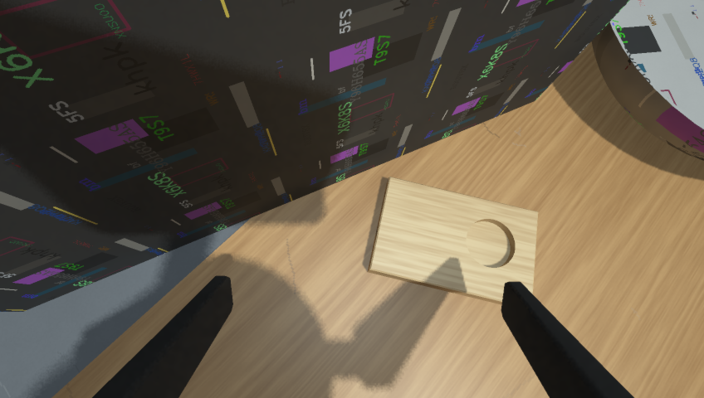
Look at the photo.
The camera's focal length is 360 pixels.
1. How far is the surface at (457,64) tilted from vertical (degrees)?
Roughly 0°
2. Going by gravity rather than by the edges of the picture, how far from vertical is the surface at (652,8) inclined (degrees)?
Roughly 90°
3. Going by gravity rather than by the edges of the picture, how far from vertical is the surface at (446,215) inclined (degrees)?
Roughly 90°
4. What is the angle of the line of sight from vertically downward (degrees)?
Roughly 19°
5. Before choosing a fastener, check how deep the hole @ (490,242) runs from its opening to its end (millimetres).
Roughly 4 millimetres
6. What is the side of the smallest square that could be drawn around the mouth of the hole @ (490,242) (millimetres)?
Roughly 20 millimetres
